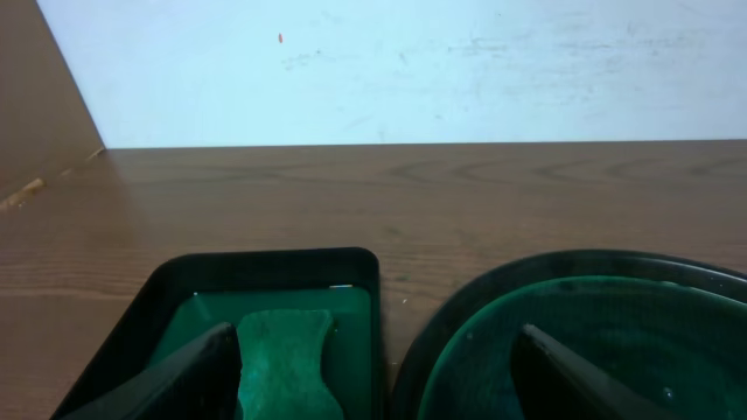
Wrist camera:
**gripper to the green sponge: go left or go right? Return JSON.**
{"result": "left"}

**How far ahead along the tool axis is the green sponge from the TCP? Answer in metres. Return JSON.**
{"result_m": 0.09}

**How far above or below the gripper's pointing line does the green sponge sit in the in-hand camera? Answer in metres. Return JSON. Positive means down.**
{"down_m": 0.13}

